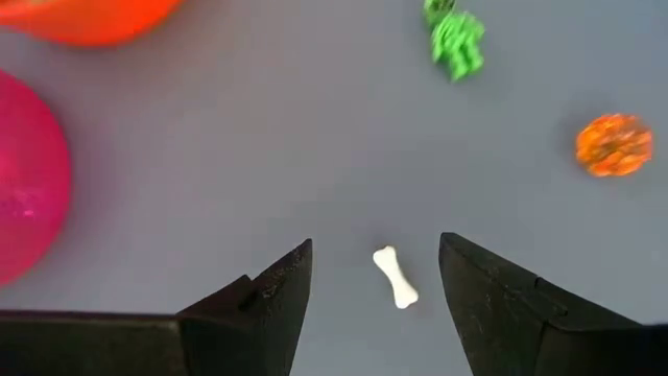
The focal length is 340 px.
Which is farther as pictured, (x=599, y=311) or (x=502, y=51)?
(x=502, y=51)

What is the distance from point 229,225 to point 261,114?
4.9 cm

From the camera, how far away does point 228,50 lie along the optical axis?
0.473 ft

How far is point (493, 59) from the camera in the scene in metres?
0.138

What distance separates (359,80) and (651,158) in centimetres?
12.1

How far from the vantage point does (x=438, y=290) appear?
13.8 cm

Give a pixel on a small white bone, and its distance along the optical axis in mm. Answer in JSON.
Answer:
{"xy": [396, 279], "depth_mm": 137}

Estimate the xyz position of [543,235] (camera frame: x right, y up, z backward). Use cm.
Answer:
(8.3, -1.8, -13.5)

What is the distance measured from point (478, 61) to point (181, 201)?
134mm

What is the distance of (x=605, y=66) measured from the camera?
0.442 ft

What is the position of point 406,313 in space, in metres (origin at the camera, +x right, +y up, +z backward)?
(0.029, -0.050, -0.138)

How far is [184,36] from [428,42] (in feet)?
0.342

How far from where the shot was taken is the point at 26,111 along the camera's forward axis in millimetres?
127

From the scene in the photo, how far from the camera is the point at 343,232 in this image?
0.460ft

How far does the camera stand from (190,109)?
145mm

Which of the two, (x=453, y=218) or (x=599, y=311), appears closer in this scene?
(x=599, y=311)

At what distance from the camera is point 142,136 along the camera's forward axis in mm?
146
